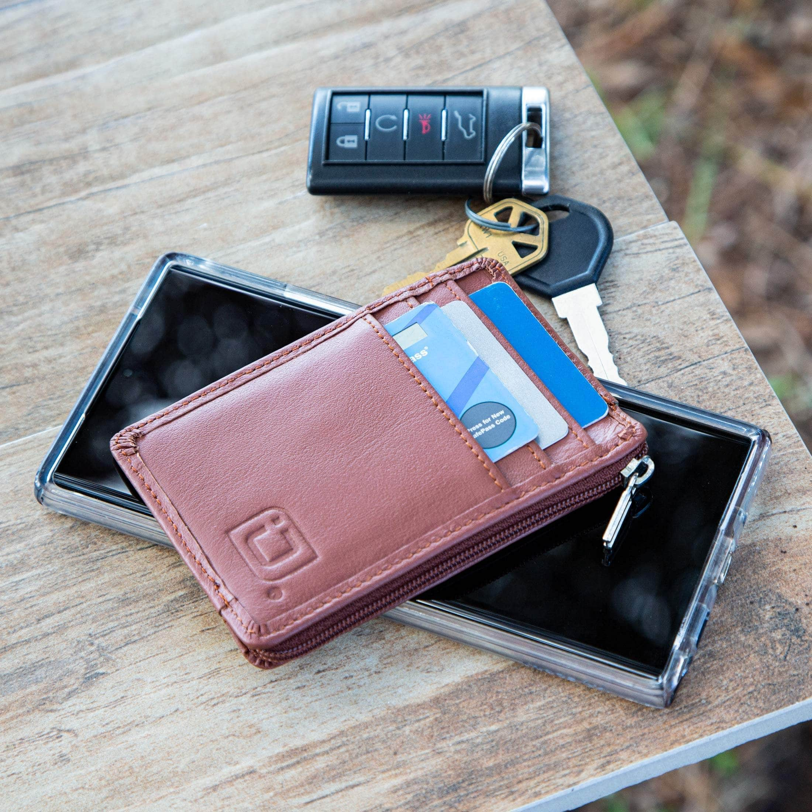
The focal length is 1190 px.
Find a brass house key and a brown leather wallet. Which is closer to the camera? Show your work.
Brass house key: at (495, 241), depth ≈ 33.7 cm
Brown leather wallet: at (350, 478), depth ≈ 28.1 cm
Depths: 28.1 < 33.7
Answer: brown leather wallet
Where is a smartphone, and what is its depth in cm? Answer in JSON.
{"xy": [501, 589], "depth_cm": 29.6}
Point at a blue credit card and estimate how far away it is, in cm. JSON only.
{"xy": [463, 380], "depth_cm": 29.2}
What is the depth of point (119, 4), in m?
0.380
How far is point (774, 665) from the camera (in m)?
0.293
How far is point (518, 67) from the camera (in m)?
0.365
